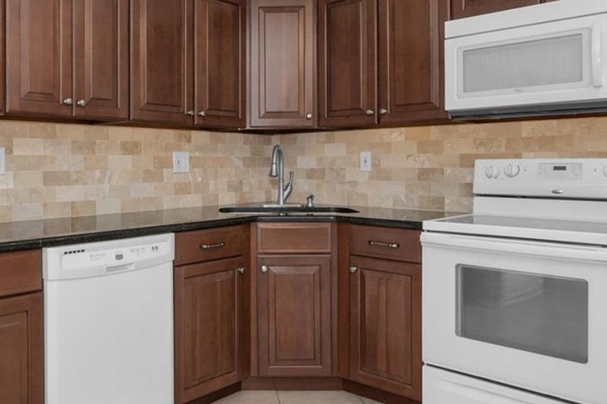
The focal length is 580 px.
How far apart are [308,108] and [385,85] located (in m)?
0.47

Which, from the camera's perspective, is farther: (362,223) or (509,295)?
(362,223)

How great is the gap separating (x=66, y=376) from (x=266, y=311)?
1.20m

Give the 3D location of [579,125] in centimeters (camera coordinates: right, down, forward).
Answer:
(122, -36, 291)

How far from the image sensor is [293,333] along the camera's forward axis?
3.10m

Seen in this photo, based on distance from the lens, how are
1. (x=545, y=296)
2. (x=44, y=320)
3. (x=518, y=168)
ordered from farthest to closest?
(x=518, y=168) → (x=545, y=296) → (x=44, y=320)

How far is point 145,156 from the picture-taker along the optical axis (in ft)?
10.3

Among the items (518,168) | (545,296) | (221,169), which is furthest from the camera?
(221,169)

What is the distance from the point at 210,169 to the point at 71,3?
55.9 inches

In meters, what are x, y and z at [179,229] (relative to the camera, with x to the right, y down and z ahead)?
(-0.58, 0.12, 2.57)

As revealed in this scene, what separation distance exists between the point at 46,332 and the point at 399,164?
2184 mm

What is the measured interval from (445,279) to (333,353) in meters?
0.79

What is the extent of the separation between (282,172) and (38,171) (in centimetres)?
165

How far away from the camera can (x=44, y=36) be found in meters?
2.28

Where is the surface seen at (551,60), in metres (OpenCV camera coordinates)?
(1.01, -0.60, 2.64)

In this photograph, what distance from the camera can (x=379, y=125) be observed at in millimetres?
3225

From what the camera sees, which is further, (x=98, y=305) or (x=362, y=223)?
(x=362, y=223)

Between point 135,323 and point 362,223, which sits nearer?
point 135,323

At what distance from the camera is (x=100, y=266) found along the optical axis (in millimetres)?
2203

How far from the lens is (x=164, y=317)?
253cm

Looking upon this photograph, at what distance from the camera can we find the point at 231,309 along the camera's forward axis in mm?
2926

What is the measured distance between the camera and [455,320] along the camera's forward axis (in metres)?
2.66

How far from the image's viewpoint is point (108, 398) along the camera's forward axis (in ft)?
7.47
